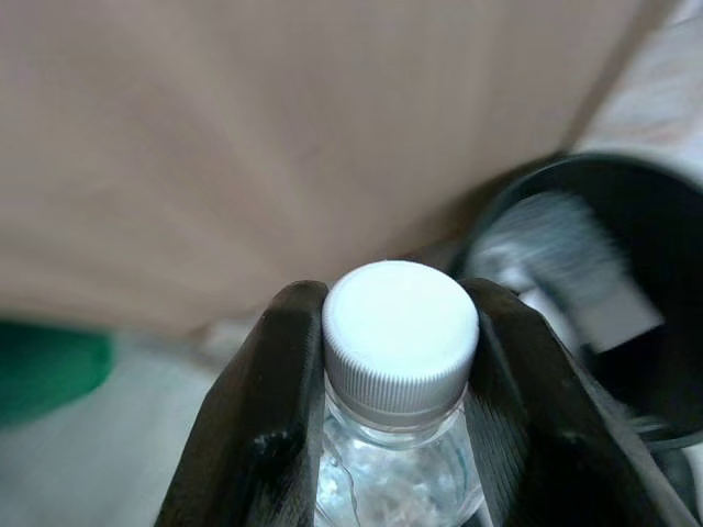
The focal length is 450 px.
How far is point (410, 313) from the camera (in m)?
0.081
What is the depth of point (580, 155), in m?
0.474
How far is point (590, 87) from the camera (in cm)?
41.1
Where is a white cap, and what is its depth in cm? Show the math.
Pixel: (399, 321)
Opposite edges: (400, 261), (400, 426)
Apparent span = 426 - 261 = 165 px
Actual span: about 3.2 cm
Depth = focal length * actual span / apparent span = 450 * 3.2 / 165 = 8.7 cm
